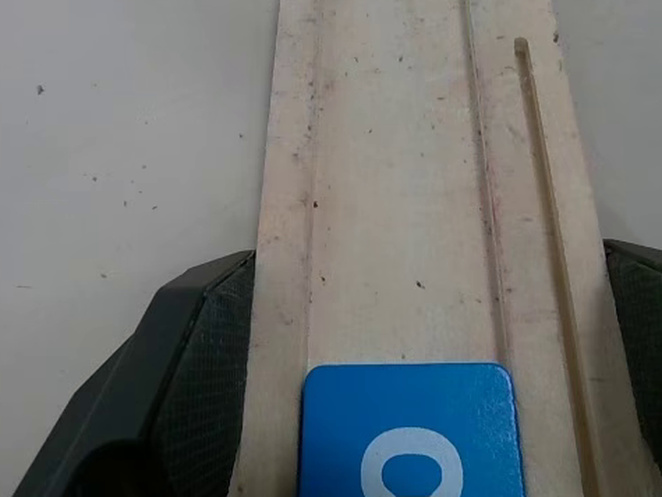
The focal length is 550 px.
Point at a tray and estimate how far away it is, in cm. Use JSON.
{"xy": [403, 180], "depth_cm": 10.9}
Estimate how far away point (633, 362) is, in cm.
8.7
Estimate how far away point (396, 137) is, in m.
0.11
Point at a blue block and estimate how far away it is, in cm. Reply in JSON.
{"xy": [411, 466], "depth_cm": 8.1}
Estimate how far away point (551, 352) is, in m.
0.09
